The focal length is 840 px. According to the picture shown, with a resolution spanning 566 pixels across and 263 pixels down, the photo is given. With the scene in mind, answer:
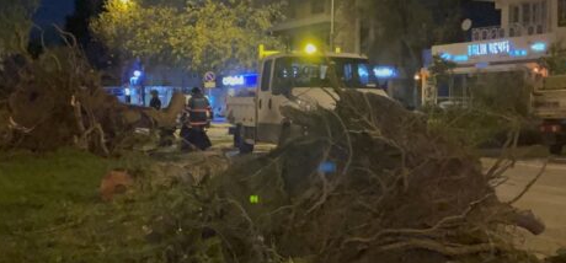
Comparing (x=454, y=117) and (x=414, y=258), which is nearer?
(x=414, y=258)

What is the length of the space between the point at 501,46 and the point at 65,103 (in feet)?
79.7

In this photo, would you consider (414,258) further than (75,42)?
No

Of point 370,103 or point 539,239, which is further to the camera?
point 539,239

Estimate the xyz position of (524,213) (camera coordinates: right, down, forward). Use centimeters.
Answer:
(183, 62, 639)

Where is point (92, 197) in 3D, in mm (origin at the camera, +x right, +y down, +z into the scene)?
(-2447, 847, 10851)

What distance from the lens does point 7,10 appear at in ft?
145

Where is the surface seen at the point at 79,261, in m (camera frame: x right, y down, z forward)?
(-1.68, 1.07, 6.94)

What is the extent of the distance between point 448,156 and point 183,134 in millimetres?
13928

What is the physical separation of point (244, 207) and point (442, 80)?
27.3 meters

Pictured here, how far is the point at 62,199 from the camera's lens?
10.6 m

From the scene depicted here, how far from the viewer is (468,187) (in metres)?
6.07

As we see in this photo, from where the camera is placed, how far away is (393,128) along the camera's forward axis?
617cm

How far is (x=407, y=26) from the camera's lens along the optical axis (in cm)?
4018

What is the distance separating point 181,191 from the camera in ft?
20.1

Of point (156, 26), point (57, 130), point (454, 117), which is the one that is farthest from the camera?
point (156, 26)

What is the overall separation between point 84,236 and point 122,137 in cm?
923

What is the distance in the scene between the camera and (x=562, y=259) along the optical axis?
6.23 meters

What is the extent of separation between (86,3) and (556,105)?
205ft

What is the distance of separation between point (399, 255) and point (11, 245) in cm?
379

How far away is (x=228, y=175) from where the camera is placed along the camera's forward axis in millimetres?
6219

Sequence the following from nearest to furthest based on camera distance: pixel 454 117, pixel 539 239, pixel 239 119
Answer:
pixel 454 117 < pixel 539 239 < pixel 239 119

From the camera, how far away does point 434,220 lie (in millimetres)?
5766
